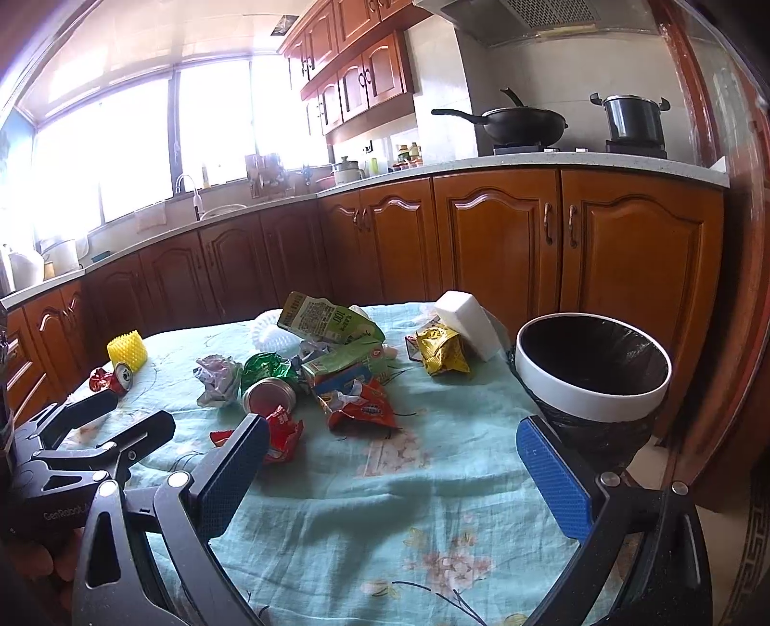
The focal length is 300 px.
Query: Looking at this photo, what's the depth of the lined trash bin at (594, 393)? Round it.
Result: Looking through the camera, the lined trash bin at (594, 393) is about 21 cm away.
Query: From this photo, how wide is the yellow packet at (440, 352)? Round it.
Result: The span of the yellow packet at (440, 352) from edge to edge is 5 cm.
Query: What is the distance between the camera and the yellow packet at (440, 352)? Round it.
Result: The camera is separated from the yellow packet at (440, 352) by 30 cm.
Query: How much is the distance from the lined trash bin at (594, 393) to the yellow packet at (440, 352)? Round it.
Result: The vector from the lined trash bin at (594, 393) to the yellow packet at (440, 352) has a length of 16 cm.
